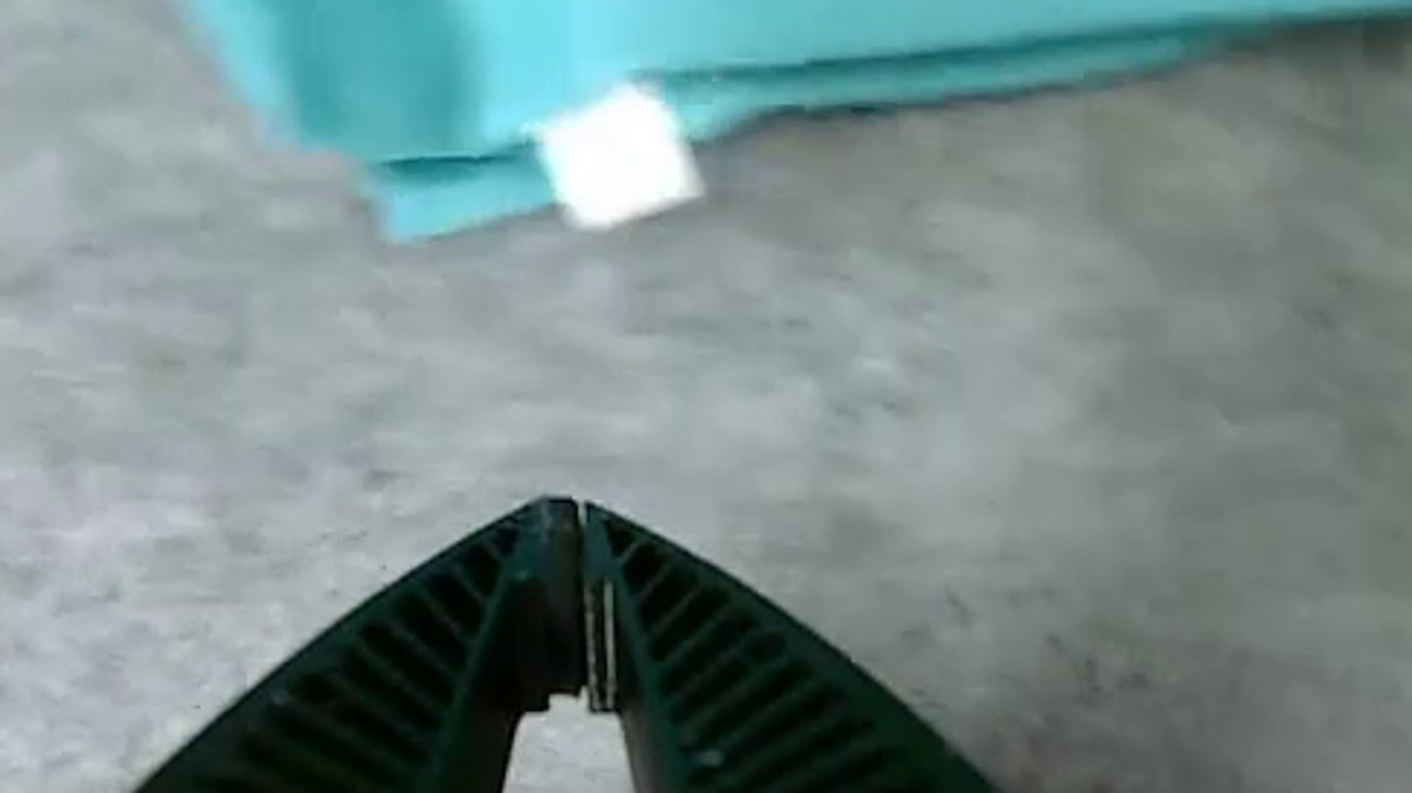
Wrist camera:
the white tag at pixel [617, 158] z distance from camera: 15 cm.
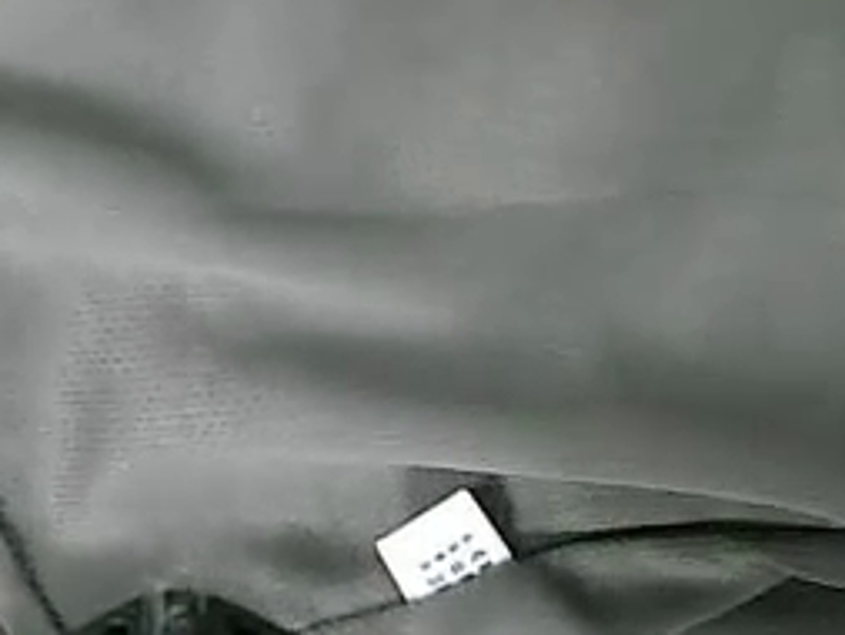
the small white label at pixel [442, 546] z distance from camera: 20 cm.
